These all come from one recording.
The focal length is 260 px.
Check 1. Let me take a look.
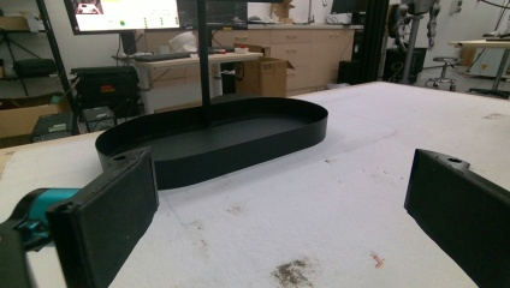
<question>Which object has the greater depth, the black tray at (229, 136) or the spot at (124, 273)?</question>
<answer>the black tray at (229, 136)</answer>
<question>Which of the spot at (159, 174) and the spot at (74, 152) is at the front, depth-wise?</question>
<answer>the spot at (159, 174)</answer>
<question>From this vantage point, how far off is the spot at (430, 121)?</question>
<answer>roughly 41.0 cm</answer>
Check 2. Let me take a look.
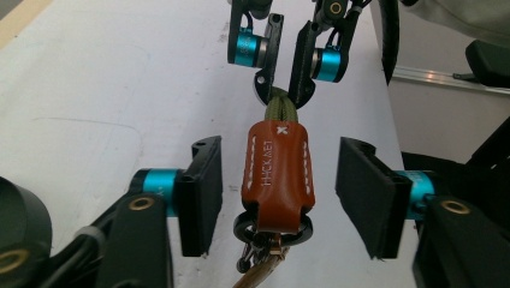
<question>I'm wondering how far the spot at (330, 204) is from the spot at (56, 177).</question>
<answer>roughly 26.1 cm</answer>
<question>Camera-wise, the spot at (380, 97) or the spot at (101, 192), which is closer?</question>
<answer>the spot at (101, 192)</answer>
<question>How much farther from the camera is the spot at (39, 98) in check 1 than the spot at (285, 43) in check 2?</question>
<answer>178.5 cm</answer>
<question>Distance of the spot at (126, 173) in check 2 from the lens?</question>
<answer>roughly 25.2 cm</answer>
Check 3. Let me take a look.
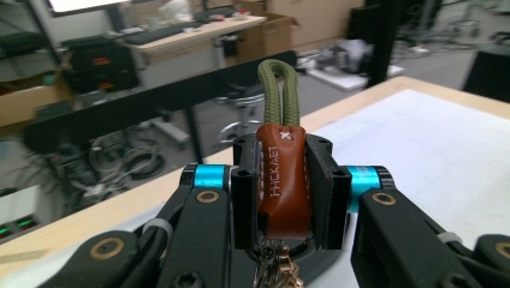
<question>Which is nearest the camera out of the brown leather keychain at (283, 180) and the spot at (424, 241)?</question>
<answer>the spot at (424, 241)</answer>
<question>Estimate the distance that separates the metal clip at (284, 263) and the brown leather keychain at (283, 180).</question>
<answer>roughly 2.7 cm</answer>
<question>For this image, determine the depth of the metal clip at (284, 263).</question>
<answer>roughly 8.6 cm</answer>
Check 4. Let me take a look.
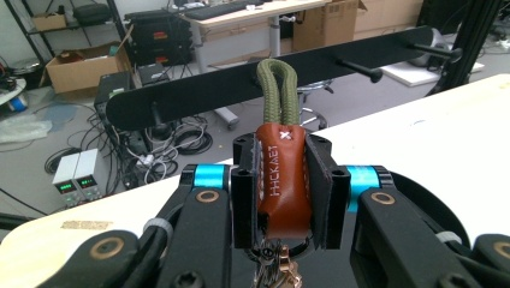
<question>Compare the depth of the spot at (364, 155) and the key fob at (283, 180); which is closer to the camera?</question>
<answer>the key fob at (283, 180)</answer>
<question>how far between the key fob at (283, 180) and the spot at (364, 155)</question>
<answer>roughly 33.1 cm</answer>
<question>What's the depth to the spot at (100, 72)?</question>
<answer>roughly 204.2 cm</answer>
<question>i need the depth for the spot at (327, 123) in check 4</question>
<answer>roughly 169.8 cm</answer>
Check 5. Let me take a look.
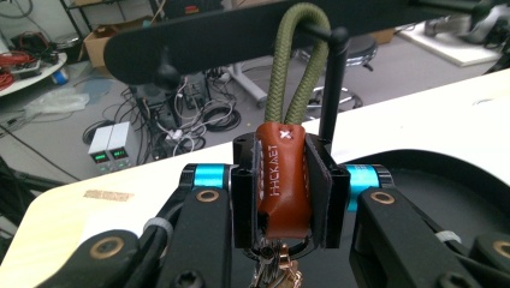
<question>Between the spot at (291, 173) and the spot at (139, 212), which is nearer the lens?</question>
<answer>the spot at (291, 173)</answer>
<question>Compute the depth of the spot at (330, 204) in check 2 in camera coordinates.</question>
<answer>roughly 23.7 cm</answer>
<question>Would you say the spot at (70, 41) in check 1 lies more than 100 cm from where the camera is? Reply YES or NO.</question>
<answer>YES</answer>
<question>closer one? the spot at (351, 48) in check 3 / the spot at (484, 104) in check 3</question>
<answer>the spot at (484, 104) in check 3</answer>
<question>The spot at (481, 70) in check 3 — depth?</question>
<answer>roughly 174.8 cm</answer>
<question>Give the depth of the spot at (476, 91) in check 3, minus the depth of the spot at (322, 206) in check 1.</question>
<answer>159.3 cm</answer>
